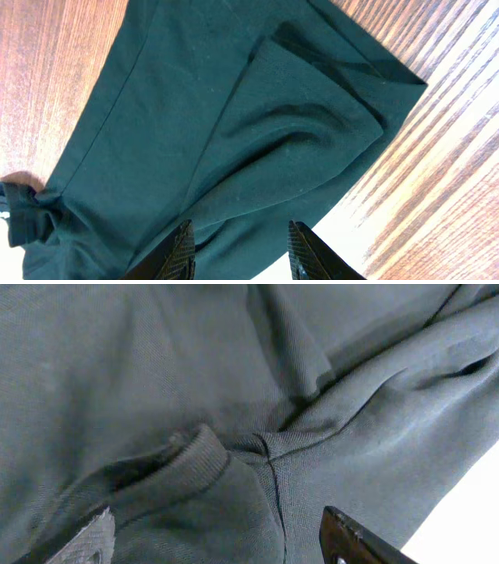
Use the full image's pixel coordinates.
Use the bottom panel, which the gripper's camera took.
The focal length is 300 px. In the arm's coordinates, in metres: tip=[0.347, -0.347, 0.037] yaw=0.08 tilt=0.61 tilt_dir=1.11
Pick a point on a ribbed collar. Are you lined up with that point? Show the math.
Ribbed collar: pixel (196, 466)
Where the gripper would land if it went straight down: (187, 496)
Offset right in the picture ≈ 0.003 m
Offset up in the picture ≈ 0.014 m
Picture right, in the arm's axes = (cos(yaw), sin(yaw)) = (cos(0.08), sin(0.08)) = (0.997, 0.080)
Picture up, in the arm's axes = (-sin(yaw), cos(yaw)) = (-0.080, 0.997)
Move = offset right * picture right + offset up * picture up = 0.003 * (0.997, 0.080) + 0.014 * (-0.080, 0.997) = (0.002, 0.014) m
Target = tip + move = (0.347, -0.347) + (0.002, 0.014) = (0.349, -0.333) m
Length of the move = sqrt(0.002^2 + 0.014^2) = 0.014 m
Lined up (within 0.02 m)? 0.014 < 0.02, so yes
